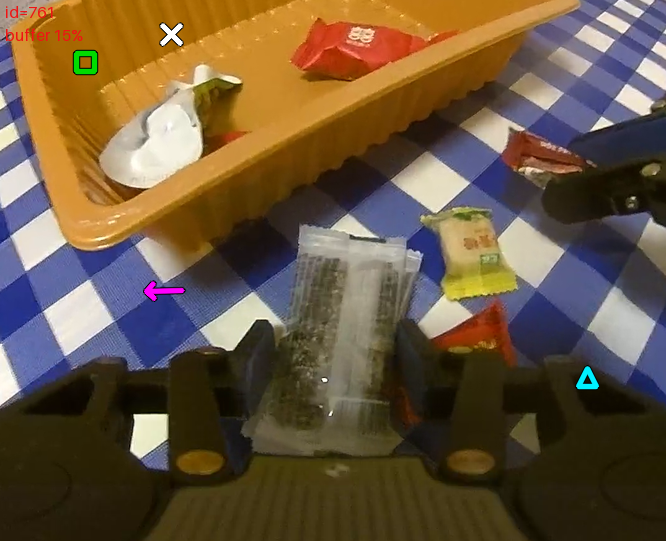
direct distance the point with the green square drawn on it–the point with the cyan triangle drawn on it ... 30.6 centimetres
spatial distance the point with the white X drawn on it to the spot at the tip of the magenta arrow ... 18.8 centimetres
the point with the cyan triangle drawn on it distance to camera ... 8.3 centimetres
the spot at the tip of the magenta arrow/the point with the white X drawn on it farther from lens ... The point with the white X drawn on it
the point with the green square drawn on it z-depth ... 24.4 centimetres
